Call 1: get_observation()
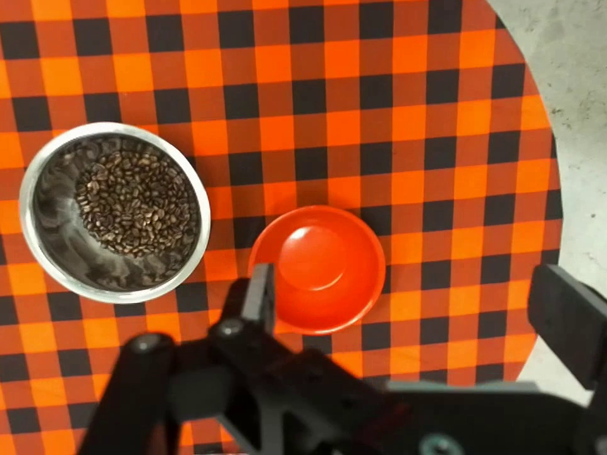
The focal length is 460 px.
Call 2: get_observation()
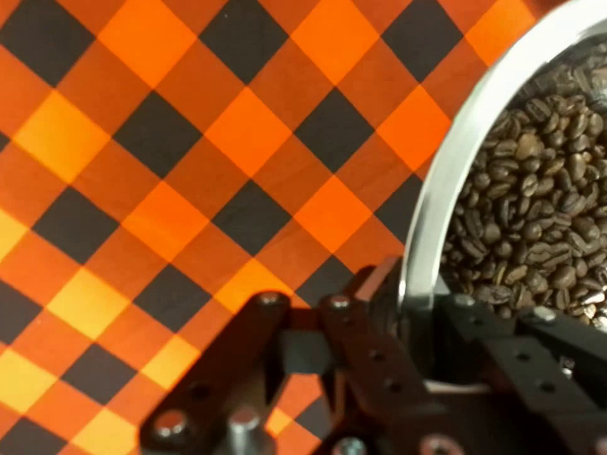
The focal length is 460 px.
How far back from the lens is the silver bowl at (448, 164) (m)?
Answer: It's about 0.128 meters away.
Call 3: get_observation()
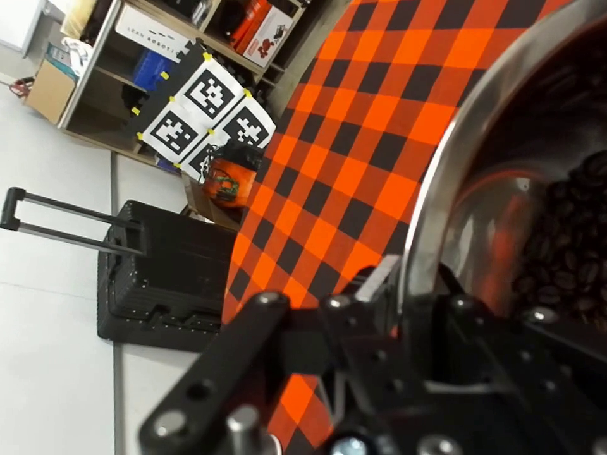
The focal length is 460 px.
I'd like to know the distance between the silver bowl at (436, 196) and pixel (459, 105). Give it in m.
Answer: Around 0.356 meters.
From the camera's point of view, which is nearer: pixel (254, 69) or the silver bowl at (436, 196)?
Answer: That would be the silver bowl at (436, 196).
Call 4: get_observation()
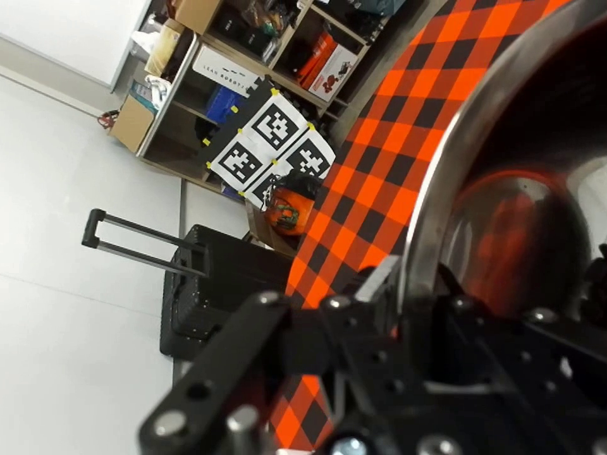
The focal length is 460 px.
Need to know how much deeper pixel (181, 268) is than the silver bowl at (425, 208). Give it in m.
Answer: 2.004 meters, approximately.
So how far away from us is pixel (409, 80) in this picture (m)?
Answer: Maybe 0.660 meters.
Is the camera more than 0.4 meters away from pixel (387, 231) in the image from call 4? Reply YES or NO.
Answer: YES
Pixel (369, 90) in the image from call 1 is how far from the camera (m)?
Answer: 0.552 meters or so.
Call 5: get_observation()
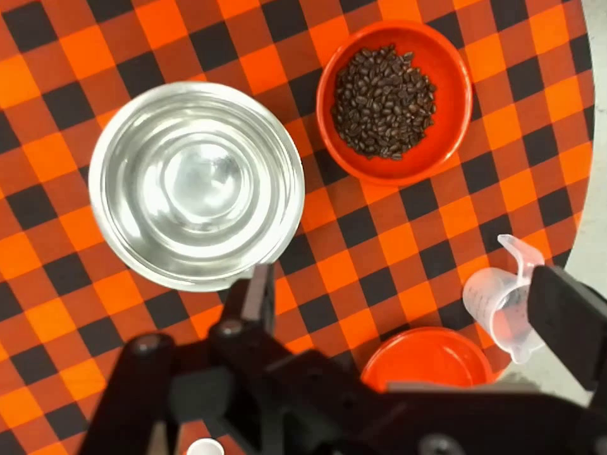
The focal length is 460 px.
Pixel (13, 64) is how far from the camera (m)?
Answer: Around 0.464 meters.
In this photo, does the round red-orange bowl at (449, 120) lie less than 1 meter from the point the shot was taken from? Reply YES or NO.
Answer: YES
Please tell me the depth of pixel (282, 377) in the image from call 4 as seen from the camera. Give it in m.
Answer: Pixel (282, 377) in the image from call 4 sits about 0.097 meters away.
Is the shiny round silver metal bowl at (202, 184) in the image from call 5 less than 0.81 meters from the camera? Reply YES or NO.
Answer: YES
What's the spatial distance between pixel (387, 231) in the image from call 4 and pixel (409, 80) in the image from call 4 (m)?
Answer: 0.233 meters
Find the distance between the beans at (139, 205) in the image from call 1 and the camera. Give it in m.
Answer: It's about 0.552 meters away.
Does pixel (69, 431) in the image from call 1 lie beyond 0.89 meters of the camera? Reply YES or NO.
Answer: NO
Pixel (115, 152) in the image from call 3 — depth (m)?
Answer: Roughly 3.350 meters.
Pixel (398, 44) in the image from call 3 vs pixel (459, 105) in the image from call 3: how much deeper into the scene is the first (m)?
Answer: About 0.099 meters further away.
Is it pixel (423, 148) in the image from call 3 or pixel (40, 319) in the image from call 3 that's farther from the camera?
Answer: I'd go with pixel (40, 319) in the image from call 3.
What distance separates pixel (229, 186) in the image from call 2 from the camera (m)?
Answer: 0.307 meters or so.
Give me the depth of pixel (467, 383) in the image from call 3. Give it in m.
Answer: The depth is 0.112 meters.
